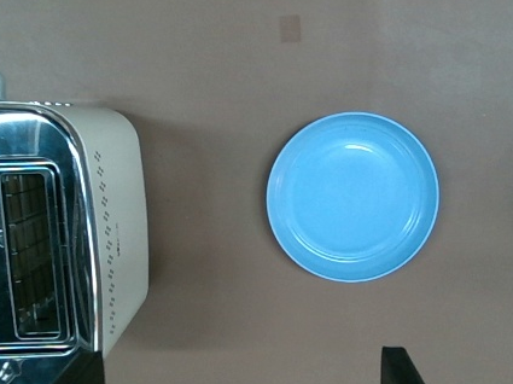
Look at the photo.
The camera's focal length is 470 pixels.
| Vertical direction from the gripper's centerline to the blue plate at (353,180) in wrist view | Up |
| Vertical direction from the gripper's centerline to the toaster at (23,195) in wrist view | Up |
| the blue plate at (353,180) depth along approach from the gripper tips | 0.389m |
| L/R of the toaster at (23,195) w.r.t. gripper | Left |
| forward reach from fingertips to the toaster at (23,195) | 0.230m |
| the blue plate at (353,180) left-right relation to gripper | Right |
